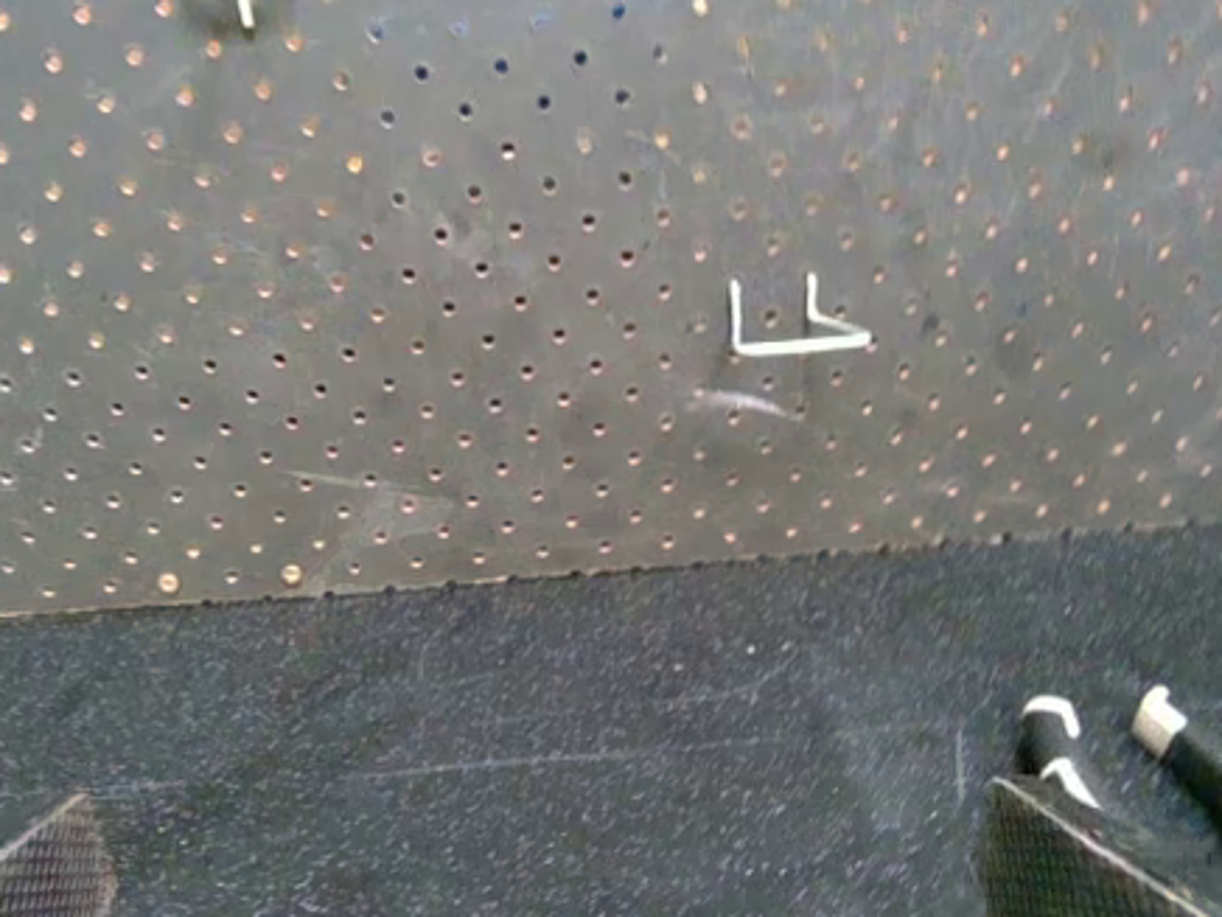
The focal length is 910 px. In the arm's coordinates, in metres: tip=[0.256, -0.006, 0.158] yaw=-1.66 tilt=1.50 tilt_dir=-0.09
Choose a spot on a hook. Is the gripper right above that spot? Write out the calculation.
Hook: pixel (788, 349)
Where the gripper would land: below the picture
Offset right in the picture ≈ 0.079 m
Offset up in the picture ≈ 0.249 m
Picture right, in the arm's axes = (cos(yaw), sin(yaw)) = (cos(-1.66), sin(-1.66)) = (-0.089, -0.996)
Picture up, in the arm's axes = (-sin(yaw), cos(yaw)) = (0.996, -0.089)
Move = offset right * picture right + offset up * picture up = 0.079 * (-0.089, -0.996) + 0.249 * (0.996, -0.089) = (0.241, -0.101) m
Goal = tip + move = (0.256, -0.006) + (0.241, -0.101) = (0.497, -0.107) m
Distance to move = sqrt(0.241^2 + (-0.101)^2) = 0.261 m
Lined up (within 0.02 m)? 0.261 >= 0.02, so no
